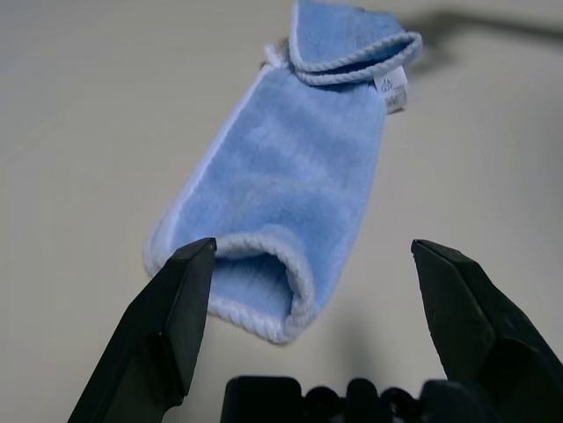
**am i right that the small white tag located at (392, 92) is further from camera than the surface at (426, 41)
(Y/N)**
N

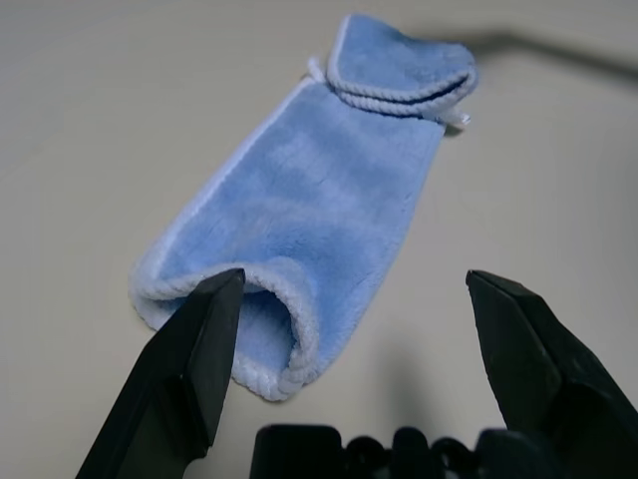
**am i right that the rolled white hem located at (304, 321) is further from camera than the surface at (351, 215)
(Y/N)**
N

